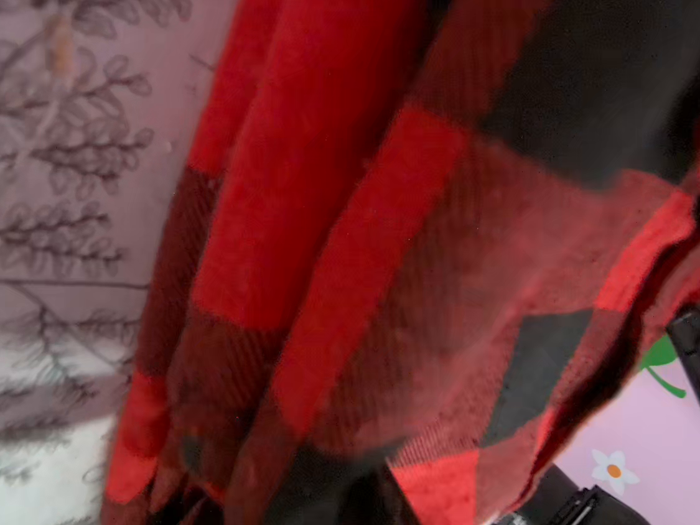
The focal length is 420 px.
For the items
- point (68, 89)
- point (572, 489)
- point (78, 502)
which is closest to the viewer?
point (68, 89)

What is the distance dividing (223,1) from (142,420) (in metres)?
0.075

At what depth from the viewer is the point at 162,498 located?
0.304 feet

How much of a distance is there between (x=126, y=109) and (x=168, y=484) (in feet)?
0.246

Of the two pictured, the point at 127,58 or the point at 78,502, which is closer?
the point at 127,58

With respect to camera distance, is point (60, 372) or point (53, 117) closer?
point (53, 117)

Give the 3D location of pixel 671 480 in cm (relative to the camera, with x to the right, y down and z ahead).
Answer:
(42.5, 26.9, 62.2)

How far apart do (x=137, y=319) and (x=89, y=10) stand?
5.2 centimetres

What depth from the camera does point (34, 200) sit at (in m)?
0.056

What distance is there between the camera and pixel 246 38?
0.193 ft

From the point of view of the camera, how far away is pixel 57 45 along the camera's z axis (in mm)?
48

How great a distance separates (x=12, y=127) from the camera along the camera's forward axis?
0.162 ft

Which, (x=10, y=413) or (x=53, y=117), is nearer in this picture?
(x=53, y=117)

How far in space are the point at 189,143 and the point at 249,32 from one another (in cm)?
2.0

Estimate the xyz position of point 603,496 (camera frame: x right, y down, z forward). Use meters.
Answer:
(0.239, 0.207, 0.439)

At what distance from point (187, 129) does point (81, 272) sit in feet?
0.095

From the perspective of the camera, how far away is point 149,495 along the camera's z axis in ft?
0.308

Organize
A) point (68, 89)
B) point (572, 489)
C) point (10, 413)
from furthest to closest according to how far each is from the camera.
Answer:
point (572, 489) → point (10, 413) → point (68, 89)

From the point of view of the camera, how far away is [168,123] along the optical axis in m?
0.062

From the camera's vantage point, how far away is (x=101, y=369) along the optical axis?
8.0 cm

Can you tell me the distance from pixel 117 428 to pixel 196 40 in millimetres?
77

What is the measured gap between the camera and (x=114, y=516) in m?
0.095

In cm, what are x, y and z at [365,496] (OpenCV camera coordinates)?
(0.2, 4.0, 7.9)
